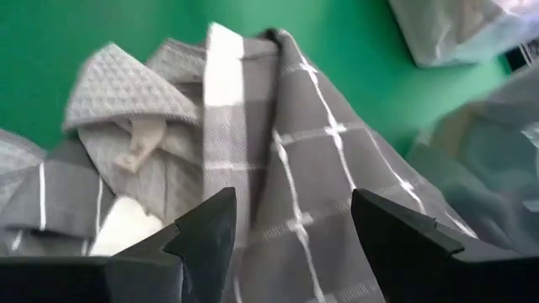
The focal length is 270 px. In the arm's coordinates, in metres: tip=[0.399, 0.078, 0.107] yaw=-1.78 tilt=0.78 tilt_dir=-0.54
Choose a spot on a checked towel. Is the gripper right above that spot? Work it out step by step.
Checked towel: pixel (312, 209)
Going straight down, the gripper lands at: (289, 203)
Error right in the image ≈ 0.010 m
Error up in the image ≈ -0.003 m
Image right, in the arm's axes = (cos(yaw), sin(yaw)) = (cos(-1.78), sin(-1.78)) = (-0.208, -0.978)
Image up, in the arm's axes = (-sin(yaw), cos(yaw)) = (0.978, -0.208)
Move = error right · image right + error up · image up = 0.010 · (-0.208, -0.978) + (-0.003) · (0.978, -0.208) = (-0.005, -0.009) m
Goal = tip + move = (0.399, 0.078) + (-0.005, -0.009) = (0.394, 0.069) m
Distance to move = √((-0.005)² + (-0.009)²) = 0.010 m
Lined up (within 0.02 m)? 0.010 < 0.02, so yes
